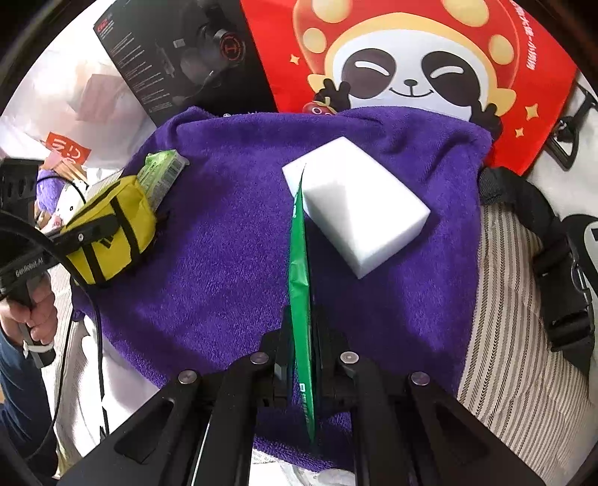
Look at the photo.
Measured point to point, the spot at [374, 351] and the white sponge block at pixel [359, 209] are 7.6 cm apart.
The distance between the lens and the white sponge block at pixel [359, 209] is 11.5 cm.
The distance from the spot at [207, 249] to the thin green packet at pixel [299, 269] is 10.2 cm.
Relative to the thin green packet at pixel [299, 269], the spot at [324, 207] is further back by 3.2 cm.
The distance between the camera and the spot at [207, 249] comes out to 16.1 cm.
Out of the spot at [225, 307] and the spot at [393, 376], closest to the camera is the spot at [393, 376].
From the viewpoint of this photo, the spot at [213, 213] is 17.4 cm away.
The distance of the spot at [225, 307] from the spot at [213, 213] is about 7.8 cm.
